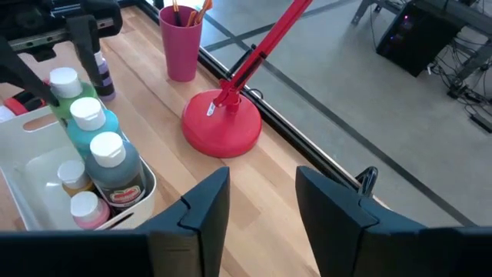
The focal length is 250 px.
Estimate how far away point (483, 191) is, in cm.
161.0
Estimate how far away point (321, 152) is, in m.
0.471
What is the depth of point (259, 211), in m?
0.389
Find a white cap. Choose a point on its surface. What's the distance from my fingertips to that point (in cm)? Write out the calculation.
Where the fingertips would meet: pixel (269, 178), depth: about 10.9 cm
White cap: pixel (108, 151), depth: about 22.5 cm
Forward = object depth - fingertip depth = 22.5 - 10.9 = 11.6 cm
Right of the fingertips: about -13.3 cm
Down from the fingertips: about -0.5 cm
Distance = sqrt(forward^2 + right^2 + down^2) = sqrt(11.6^2 + (-13.3)^2 + (-0.5)^2) = 17.7 cm
